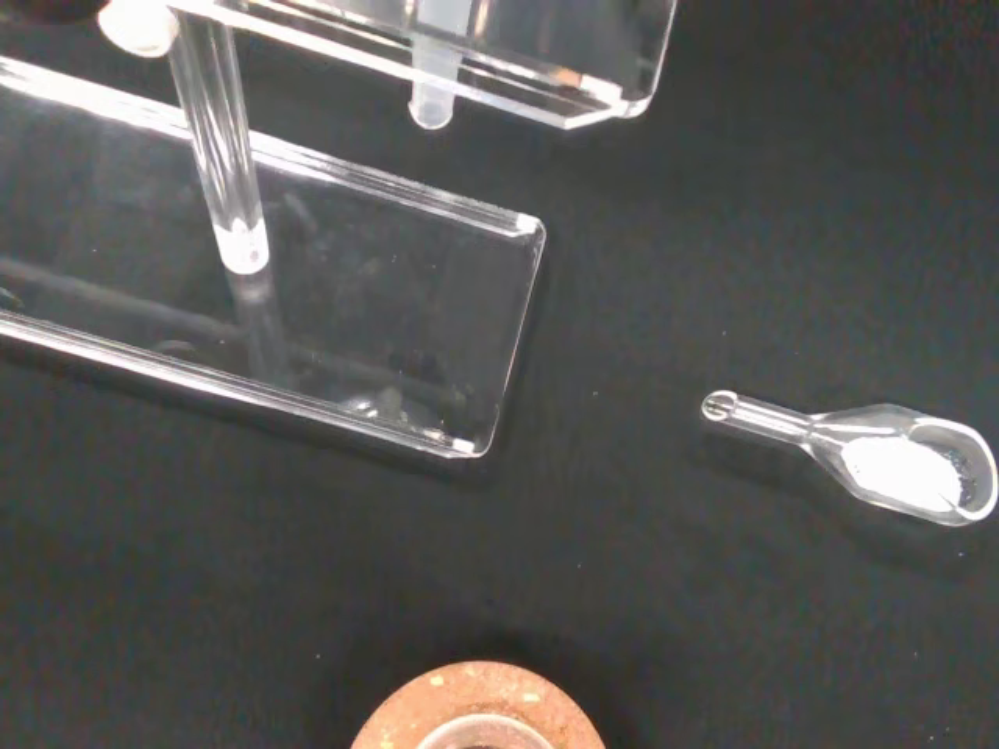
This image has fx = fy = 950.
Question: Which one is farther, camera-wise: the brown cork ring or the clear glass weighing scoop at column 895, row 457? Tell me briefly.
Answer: The clear glass weighing scoop.

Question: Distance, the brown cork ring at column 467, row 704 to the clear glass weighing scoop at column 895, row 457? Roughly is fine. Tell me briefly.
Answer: Best guess: 7 inches.

